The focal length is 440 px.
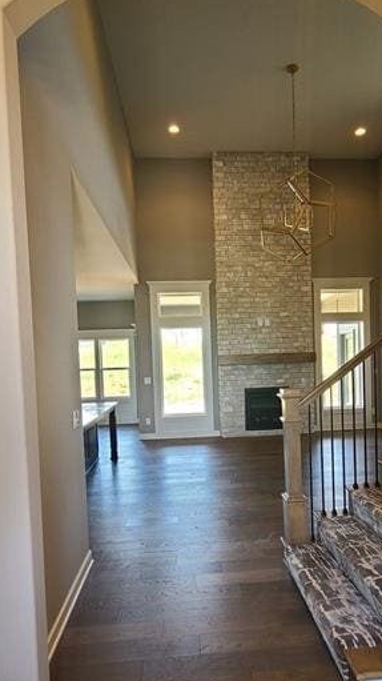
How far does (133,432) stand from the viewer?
29.2 feet

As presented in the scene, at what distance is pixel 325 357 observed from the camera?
8187mm

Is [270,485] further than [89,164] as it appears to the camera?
Yes

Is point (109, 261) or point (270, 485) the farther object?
point (109, 261)

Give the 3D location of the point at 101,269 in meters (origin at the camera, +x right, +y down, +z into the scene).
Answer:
(-1.25, -0.97, 6.47)

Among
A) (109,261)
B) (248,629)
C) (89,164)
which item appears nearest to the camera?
(248,629)

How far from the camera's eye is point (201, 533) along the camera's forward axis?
3.46 m

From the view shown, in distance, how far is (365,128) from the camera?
7279 mm

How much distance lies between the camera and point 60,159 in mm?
2834

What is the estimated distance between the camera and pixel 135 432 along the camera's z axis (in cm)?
887

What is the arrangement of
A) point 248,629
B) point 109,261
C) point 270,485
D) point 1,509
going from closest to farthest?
point 1,509
point 248,629
point 270,485
point 109,261

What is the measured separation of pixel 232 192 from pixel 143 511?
5.82 meters

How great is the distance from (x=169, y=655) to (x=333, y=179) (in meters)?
8.27

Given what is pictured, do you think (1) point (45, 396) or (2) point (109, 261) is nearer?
(1) point (45, 396)

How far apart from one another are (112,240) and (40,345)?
2.86 meters

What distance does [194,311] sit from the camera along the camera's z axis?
814 cm

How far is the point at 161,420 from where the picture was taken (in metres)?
8.01

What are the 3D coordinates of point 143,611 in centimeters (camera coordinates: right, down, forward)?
(-27, 154, 242)

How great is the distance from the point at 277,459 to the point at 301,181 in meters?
4.88

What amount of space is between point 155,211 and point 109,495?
5270 mm

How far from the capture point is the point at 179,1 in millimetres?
4652

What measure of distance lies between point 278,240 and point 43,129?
5930 millimetres

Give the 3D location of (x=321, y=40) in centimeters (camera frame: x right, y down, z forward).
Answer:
(149, -335, 521)
